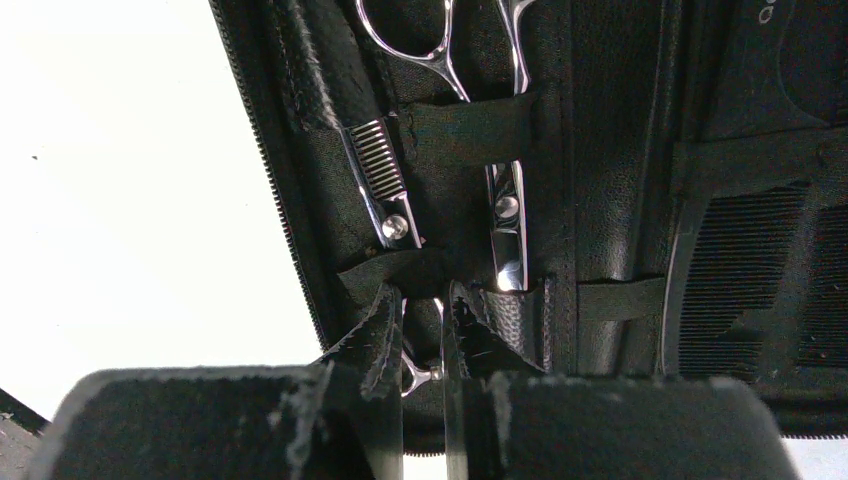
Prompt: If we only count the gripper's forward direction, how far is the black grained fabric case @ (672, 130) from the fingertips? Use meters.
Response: 0.025 m

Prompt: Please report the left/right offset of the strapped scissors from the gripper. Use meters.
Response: right 0.023 m

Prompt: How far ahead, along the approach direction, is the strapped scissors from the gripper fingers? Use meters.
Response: 0.015 m

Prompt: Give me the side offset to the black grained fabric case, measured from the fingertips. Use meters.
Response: right 0.073 m

